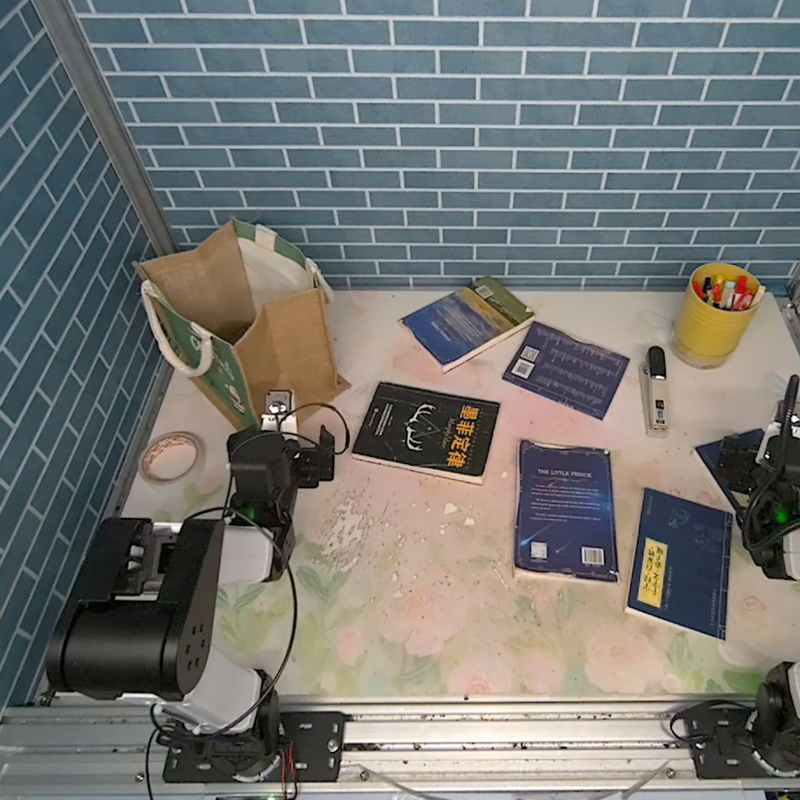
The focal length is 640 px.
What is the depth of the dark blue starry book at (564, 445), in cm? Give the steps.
Actual size ≈ 14.1 cm
Edges: (520, 440), (609, 450)
Size in the image = √((609 − 520)² + (450 − 440)²) = 90 px
Depth = focal length × actual size ÷ size in the image = 640 × 14.1 ÷ 90 = 100.3 cm
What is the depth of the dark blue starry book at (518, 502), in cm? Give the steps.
Actual size ≈ 18.6 cm
Edges: (515, 564), (520, 440)
Size in the image = √((520 − 515)² + (564 − 440)²) = 124 px
Depth = focal length × actual size ÷ size in the image = 640 × 18.6 ÷ 124 = 96.0 cm
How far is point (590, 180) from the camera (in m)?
1.090
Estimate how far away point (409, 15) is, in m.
0.871
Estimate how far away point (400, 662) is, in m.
0.817
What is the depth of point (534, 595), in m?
0.865
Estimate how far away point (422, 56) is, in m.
0.917
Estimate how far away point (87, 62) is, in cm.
90.7
